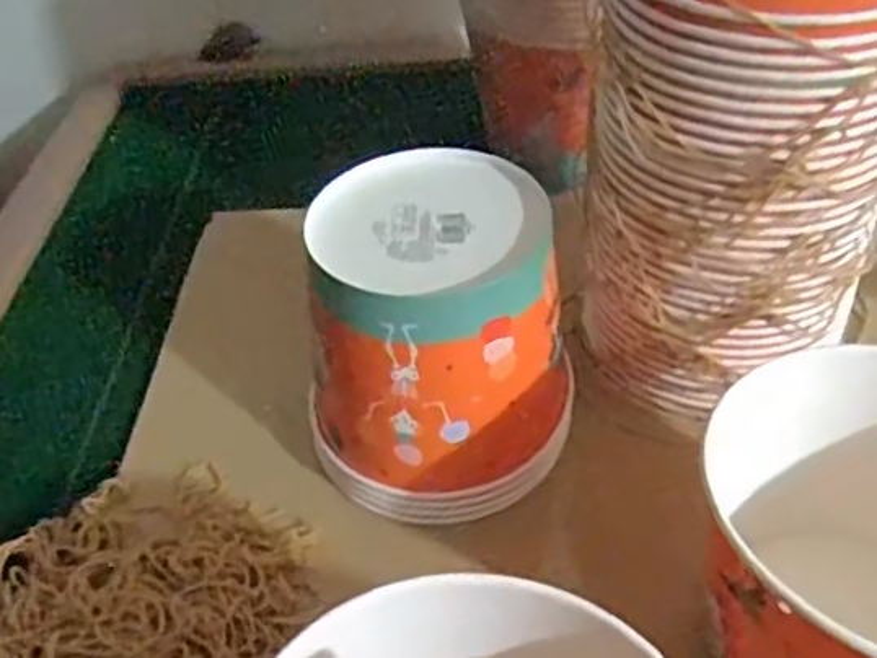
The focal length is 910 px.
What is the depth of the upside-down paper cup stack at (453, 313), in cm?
52.3
